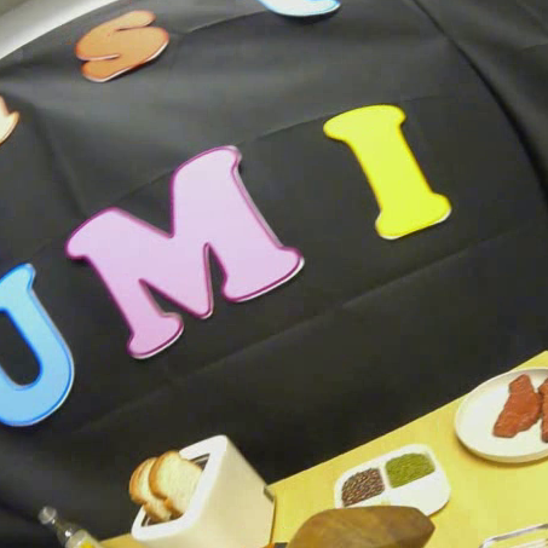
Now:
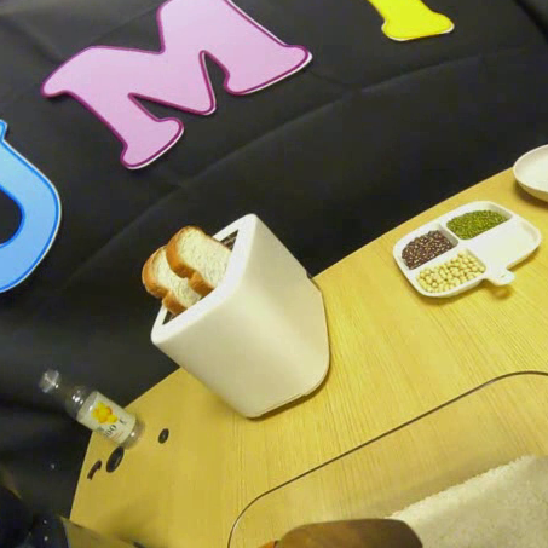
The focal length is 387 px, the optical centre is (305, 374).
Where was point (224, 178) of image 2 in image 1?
[210, 382]
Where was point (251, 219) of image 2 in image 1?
[222, 441]
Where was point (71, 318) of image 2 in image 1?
[71, 463]
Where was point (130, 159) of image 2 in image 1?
[135, 347]
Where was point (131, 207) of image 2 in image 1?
[131, 388]
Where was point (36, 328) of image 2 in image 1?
[40, 461]
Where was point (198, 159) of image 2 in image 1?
[191, 360]
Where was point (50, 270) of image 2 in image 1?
[58, 420]
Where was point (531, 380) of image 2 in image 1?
out of view
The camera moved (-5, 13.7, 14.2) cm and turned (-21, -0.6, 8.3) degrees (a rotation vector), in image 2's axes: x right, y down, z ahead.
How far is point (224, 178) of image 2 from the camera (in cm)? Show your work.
In image 1: (210, 382)
Lens distortion: too large to triangulate
Depth by eye ≈ 52.7 cm
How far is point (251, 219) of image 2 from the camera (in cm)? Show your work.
In image 1: (222, 441)
Lens distortion: too large to triangulate
Depth by eye ≈ 43.0 cm
